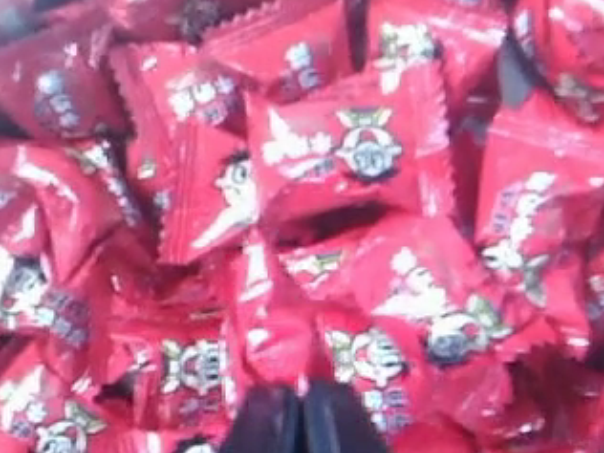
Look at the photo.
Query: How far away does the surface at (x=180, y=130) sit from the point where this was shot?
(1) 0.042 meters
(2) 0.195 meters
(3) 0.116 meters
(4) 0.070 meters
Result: (2)
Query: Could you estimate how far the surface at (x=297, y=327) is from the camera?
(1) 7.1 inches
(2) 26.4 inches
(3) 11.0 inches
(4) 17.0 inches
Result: (1)
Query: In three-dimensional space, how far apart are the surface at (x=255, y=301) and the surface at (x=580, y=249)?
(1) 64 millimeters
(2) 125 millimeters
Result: (1)
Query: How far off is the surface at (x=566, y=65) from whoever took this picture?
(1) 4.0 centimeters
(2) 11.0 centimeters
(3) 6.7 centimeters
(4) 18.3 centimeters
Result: (4)
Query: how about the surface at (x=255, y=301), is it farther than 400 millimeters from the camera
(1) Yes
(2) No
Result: (2)
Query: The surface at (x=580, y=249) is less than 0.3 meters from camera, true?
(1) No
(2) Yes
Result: (2)
